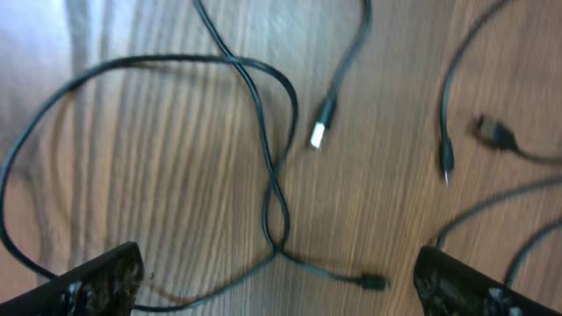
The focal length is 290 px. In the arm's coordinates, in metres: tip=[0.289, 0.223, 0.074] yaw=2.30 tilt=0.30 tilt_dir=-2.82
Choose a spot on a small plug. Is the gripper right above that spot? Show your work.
Small plug: at (373, 281)
Spot straight below the gripper: (263, 186)
Gap right in the image ≈ 0.078 m
Gap up in the image ≈ -0.071 m
Image right, in the arm's axes = (cos(yaw), sin(yaw)) = (cos(2.30), sin(2.30)) = (-0.666, 0.746)
Image up, in the arm's axes = (-sin(yaw), cos(yaw)) = (-0.746, -0.666)
Move = gap right * image right + gap up * image up = 0.078 * (-0.666, 0.746) + (-0.071) * (-0.746, -0.666) = (0.001, 0.105) m
New position = tip + move = (0.289, 0.223) + (0.001, 0.105) = (0.290, 0.328) m
Distance to move = sqrt(0.001^2 + 0.105^2) = 0.105 m
Lined up (within 0.02 m)? 0.105 >= 0.02, so no
